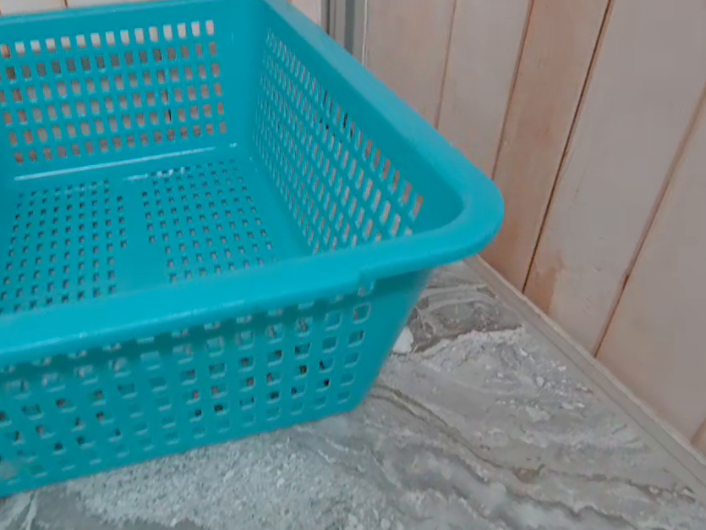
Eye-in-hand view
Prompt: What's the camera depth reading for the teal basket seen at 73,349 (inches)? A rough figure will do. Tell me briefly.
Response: Along the camera's viewing axis, the teal basket seen at 73,349 is 5 inches out.

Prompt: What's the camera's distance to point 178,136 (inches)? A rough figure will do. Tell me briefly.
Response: In this image, the depth of point 178,136 is roughly 17 inches.

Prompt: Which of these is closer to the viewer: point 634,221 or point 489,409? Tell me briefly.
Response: Comparing point 634,221 and point 489,409, the smaller distance from the camera belongs to point 489,409.

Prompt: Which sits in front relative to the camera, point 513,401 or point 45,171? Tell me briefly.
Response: Checking point 513,401 against point 45,171, the one with less depth is point 513,401.

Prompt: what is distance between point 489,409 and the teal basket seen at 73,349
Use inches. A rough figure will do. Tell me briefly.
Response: Taking depth into account, point 489,409 and the teal basket seen at 73,349 are 7 inches apart.

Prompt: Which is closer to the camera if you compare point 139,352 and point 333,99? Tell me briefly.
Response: Of point 333,99 and point 139,352, the one nearer the lens is point 139,352.

